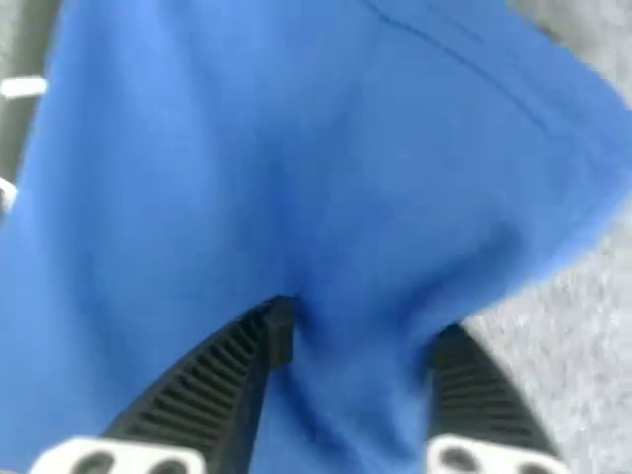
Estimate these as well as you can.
nearer item, the blue shirt at pixel (x=297, y=147) vs the surface at (x=559, y=324)	the blue shirt at pixel (x=297, y=147)
nearer item, the surface at (x=180, y=370) vs the surface at (x=545, y=375)	the surface at (x=180, y=370)
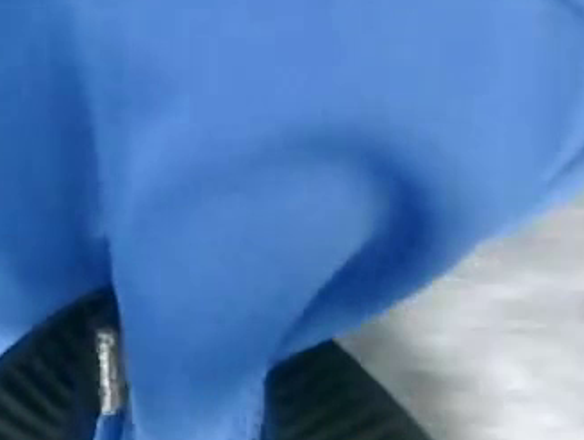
nearer item, the surface at (x=299, y=412) vs the surface at (x=567, y=346)	the surface at (x=299, y=412)
nearer item, the surface at (x=490, y=328) vs the surface at (x=579, y=20)	the surface at (x=579, y=20)
